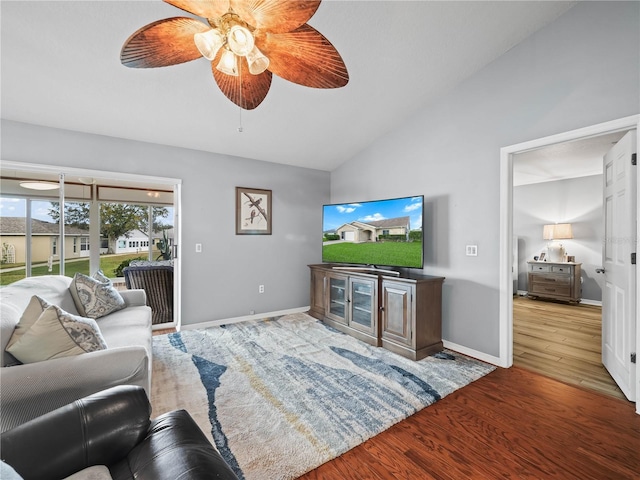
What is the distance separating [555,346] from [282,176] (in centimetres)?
390

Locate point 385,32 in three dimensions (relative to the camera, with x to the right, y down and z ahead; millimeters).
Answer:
(523, -1655, 2311)

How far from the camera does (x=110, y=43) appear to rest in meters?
2.10

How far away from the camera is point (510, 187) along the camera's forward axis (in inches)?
105

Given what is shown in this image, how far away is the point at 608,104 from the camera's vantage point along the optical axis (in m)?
2.10

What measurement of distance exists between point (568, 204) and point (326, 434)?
6.16 metres

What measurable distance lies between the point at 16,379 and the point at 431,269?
324 centimetres

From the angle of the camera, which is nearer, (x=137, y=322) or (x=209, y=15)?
(x=209, y=15)

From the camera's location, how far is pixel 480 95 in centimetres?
284

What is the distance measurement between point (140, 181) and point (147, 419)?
306 centimetres

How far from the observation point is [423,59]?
8.61 ft

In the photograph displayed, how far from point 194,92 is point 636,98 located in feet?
11.3

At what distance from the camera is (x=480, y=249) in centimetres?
282

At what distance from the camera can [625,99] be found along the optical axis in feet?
6.64

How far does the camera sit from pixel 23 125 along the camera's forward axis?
2.79 metres

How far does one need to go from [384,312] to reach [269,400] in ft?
4.84

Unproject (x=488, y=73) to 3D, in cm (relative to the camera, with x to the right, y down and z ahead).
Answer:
(162, -160, 278)

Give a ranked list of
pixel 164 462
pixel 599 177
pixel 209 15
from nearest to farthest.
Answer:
pixel 164 462 < pixel 209 15 < pixel 599 177

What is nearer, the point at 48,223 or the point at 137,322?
the point at 137,322

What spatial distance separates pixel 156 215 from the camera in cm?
580

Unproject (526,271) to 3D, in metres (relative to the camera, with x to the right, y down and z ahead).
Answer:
(4.19, 0.64, 5.88)

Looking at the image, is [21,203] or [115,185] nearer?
[21,203]

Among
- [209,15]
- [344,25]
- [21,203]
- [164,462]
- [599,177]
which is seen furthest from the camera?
[599,177]
